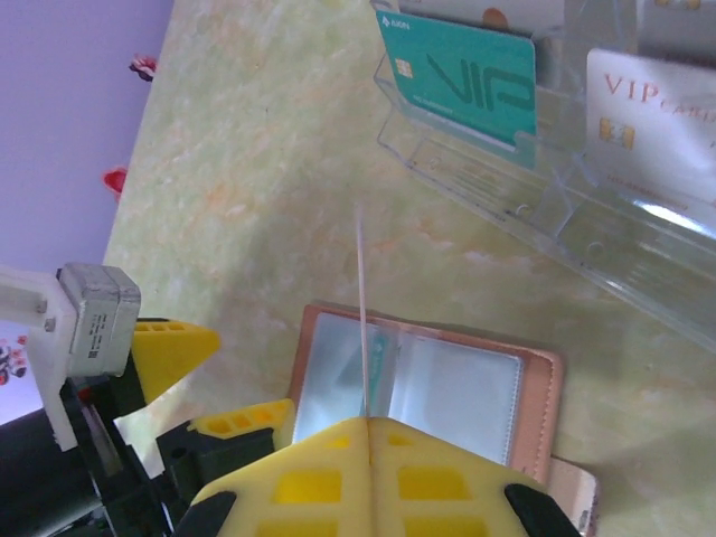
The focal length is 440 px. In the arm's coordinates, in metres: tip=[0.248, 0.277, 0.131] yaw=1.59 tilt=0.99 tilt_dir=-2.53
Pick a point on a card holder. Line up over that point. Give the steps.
Card holder: pixel (528, 424)
Where the gripper would land: (557, 425)
Gap right in the picture ≈ -0.011 m
Gap up in the picture ≈ 0.001 m
Picture right, in the arm's axes = (cos(yaw), sin(yaw)) = (cos(1.59), sin(1.59)) = (-0.019, 1.000)
Picture up, in the arm's axes = (-sin(yaw), cos(yaw)) = (-1.000, -0.019)
Move = gap right × picture right + gap up × picture up = -0.011 × (-0.019, 1.000) + 0.001 × (-1.000, -0.019) = (-0.001, -0.011) m
Target = tip + move = (0.248, 0.277) + (-0.001, -0.011) = (0.247, 0.266) m
Distance to move = √((-0.001)² + (-0.011)²) = 0.011 m
Lined up to begin with (within 0.02 m)? 0.011 < 0.02, so yes
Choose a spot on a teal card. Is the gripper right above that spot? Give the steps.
Teal card: pixel (468, 75)
Where the gripper would land: (557, 425)
Gap right in the picture ≈ 0.008 m (as if seen from straight overhead; perspective puts the point's pixel left of the landing spot)
Gap up in the picture ≈ 0.133 m
Picture right, in the arm's axes = (cos(yaw), sin(yaw)) = (cos(1.59), sin(1.59)) = (-0.019, 1.000)
Picture up, in the arm's axes = (-sin(yaw), cos(yaw)) = (-1.000, -0.019)
Move = gap right × picture right + gap up × picture up = 0.008 × (-0.019, 1.000) + 0.133 × (-1.000, -0.019) = (-0.133, 0.005) m
Target = tip + move = (0.248, 0.277) + (-0.133, 0.005) = (0.115, 0.282) m
Distance to move = √((-0.133)² + 0.005²) = 0.133 m
Lined up (within 0.02 m)? 0.133 ≥ 0.02, so no
